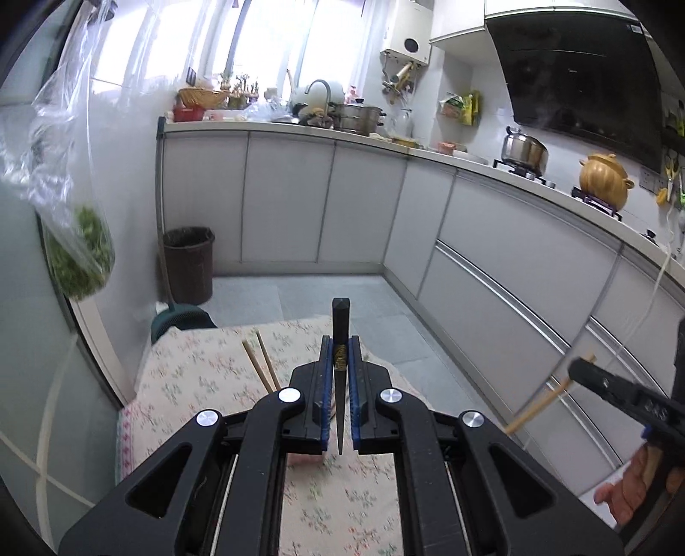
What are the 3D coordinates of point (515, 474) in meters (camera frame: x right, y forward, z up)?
(0.047, 0.045, -0.053)

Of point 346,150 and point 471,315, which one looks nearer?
point 471,315

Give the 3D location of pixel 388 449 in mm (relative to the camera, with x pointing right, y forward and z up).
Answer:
(15, 71, -54)

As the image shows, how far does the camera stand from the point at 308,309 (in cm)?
120.7

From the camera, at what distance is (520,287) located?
28.06 inches

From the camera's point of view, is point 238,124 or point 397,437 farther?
point 238,124

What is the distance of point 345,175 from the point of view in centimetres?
122.7

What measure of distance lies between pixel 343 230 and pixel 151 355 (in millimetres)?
1098

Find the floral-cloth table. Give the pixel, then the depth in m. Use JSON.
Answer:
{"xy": [206, 364], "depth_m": 0.498}

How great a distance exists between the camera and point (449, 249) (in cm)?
104.4

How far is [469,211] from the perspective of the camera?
3.005 ft

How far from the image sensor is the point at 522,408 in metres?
0.656

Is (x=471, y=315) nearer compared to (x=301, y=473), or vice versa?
(x=301, y=473)

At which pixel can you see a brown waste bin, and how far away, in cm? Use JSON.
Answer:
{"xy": [189, 263], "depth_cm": 93.3}

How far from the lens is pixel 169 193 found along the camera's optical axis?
0.981m

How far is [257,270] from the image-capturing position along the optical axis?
4.420 feet

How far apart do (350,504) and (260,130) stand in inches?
50.34

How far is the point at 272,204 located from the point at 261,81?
1009 millimetres

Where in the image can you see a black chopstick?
[341,317]

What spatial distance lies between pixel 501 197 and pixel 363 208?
0.744m
